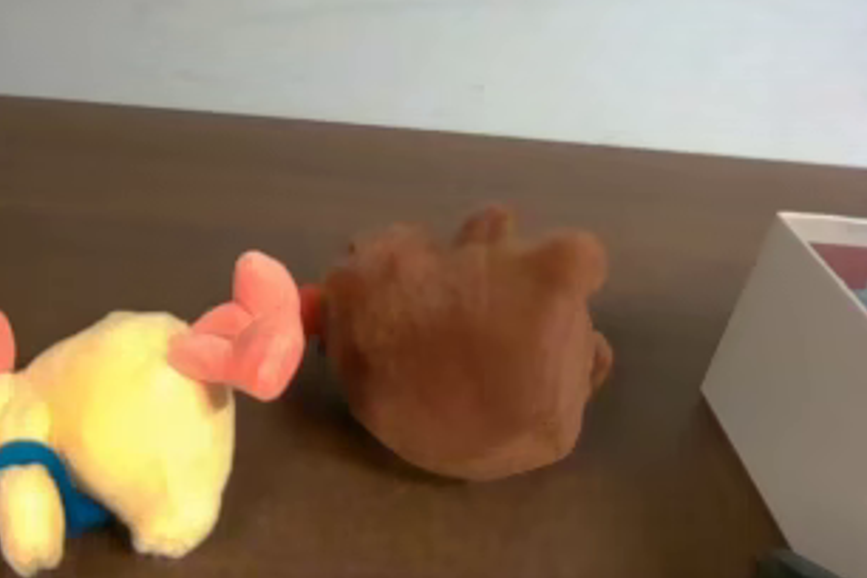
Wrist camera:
Q: The brown plush toy: how wide?
A: Approx. 9.4 cm.
Q: Camera distance of the brown plush toy?
A: Approx. 32.5 cm.
